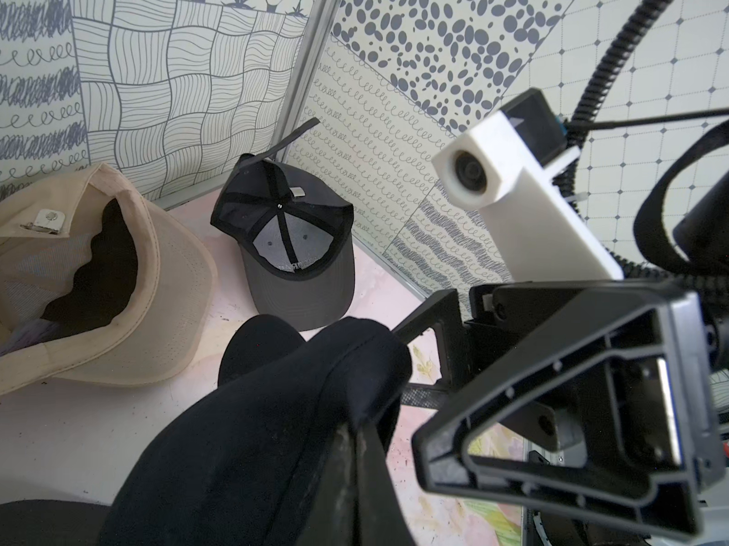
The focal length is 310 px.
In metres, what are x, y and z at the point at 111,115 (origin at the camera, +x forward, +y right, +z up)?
(0.349, -0.298, 0.174)

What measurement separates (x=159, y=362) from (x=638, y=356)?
40.0cm

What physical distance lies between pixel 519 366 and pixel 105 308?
41.3cm

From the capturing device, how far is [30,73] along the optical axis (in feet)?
0.866

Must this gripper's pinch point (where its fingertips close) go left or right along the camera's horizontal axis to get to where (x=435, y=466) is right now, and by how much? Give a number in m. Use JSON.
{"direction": "right", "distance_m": 0.023}

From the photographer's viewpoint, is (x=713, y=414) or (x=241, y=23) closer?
(x=713, y=414)

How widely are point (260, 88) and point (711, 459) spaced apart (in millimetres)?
652

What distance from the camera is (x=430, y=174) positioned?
0.612 metres

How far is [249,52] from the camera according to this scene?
47.1 centimetres

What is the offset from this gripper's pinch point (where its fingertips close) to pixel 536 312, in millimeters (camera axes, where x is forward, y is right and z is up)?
(40, 78, 32)

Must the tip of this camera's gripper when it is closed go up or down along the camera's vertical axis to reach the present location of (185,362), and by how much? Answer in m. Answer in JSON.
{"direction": "down", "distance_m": 0.052}

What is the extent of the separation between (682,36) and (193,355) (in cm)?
71.6

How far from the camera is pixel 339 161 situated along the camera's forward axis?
68.6cm

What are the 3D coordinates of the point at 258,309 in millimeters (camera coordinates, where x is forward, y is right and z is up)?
(431, -151, -47)

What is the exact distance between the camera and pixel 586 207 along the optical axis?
0.527m

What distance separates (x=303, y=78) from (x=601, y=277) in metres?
0.643

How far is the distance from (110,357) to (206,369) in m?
0.103

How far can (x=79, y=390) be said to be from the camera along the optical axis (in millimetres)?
307

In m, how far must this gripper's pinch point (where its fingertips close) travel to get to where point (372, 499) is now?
0.030

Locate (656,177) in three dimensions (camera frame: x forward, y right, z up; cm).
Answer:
(46.8, 43.6, 13.4)

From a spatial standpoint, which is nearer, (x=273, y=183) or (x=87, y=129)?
(x=87, y=129)

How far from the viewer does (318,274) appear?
49.8 cm

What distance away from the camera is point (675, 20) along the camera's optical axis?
1.270 ft

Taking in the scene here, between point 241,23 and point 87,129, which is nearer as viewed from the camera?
point 87,129

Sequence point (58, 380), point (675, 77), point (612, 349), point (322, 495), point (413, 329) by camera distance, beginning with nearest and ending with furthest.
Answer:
point (322, 495), point (612, 349), point (413, 329), point (58, 380), point (675, 77)

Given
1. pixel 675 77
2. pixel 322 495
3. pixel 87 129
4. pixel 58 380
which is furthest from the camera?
pixel 675 77

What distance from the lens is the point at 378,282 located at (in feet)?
2.058
